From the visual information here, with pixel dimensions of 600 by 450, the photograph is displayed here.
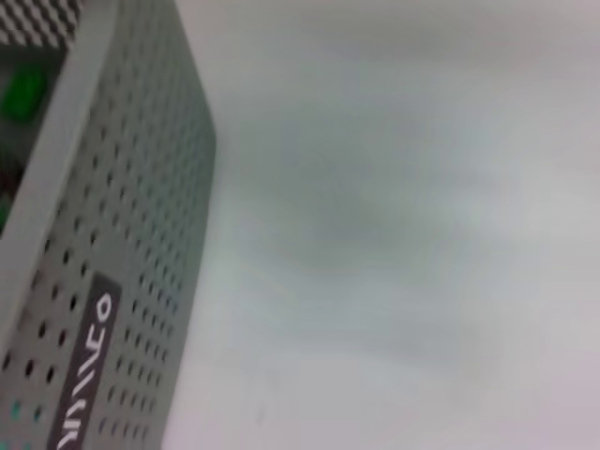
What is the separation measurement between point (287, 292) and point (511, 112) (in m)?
0.15

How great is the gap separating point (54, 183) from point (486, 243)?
20.9 centimetres

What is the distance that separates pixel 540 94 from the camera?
31.2cm

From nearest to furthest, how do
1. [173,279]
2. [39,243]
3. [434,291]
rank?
[39,243]
[173,279]
[434,291]

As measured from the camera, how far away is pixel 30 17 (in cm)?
29.9

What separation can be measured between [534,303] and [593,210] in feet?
0.19

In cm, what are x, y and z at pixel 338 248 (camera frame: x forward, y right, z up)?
(28.5, 2.3, -1.0)

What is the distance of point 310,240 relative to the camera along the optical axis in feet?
0.95

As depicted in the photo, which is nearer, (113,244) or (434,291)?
(113,244)

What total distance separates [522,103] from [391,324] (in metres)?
0.14

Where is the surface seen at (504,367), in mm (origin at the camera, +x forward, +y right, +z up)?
(255, 94, -62)

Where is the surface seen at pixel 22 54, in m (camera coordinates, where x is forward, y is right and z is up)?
(0.327, -0.154, 0.099)

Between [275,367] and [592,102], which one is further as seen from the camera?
[592,102]

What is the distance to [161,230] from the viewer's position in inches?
8.64

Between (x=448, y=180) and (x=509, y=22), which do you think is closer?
(x=448, y=180)

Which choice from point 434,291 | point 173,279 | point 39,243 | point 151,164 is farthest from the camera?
point 434,291

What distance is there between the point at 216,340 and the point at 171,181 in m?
0.09

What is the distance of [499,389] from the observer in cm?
25.2

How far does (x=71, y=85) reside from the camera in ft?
0.48

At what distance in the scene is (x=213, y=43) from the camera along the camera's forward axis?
1.137ft

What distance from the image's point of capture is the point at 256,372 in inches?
10.41

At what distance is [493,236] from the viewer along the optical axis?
280 mm

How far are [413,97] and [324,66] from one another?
0.06 m
